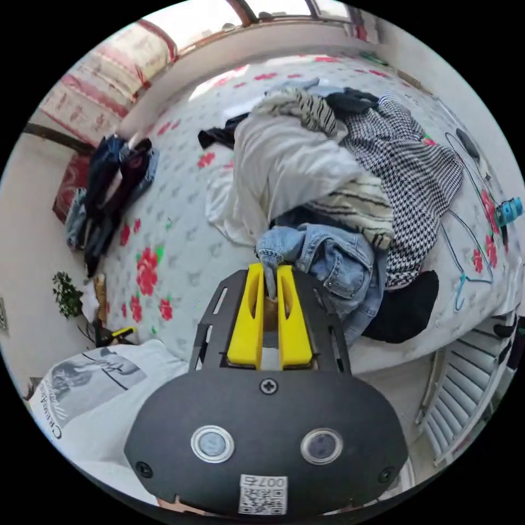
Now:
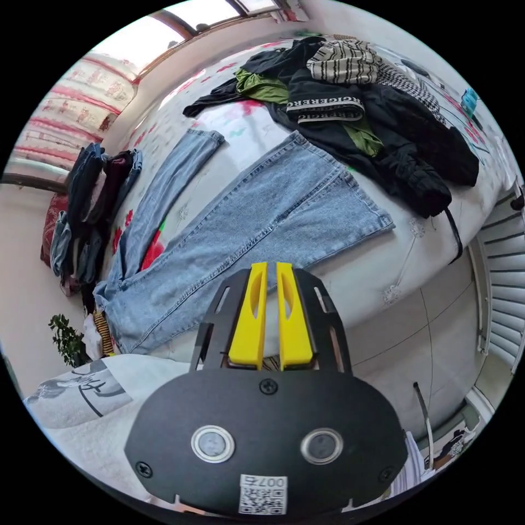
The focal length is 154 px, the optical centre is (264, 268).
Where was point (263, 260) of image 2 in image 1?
hidden
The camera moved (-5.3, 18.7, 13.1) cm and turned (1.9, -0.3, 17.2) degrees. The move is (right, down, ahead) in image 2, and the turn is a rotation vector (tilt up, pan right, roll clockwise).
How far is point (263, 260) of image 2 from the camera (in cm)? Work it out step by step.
Match in image 1: hidden, so can't triangulate
Estimated depth ~ 22.3 cm
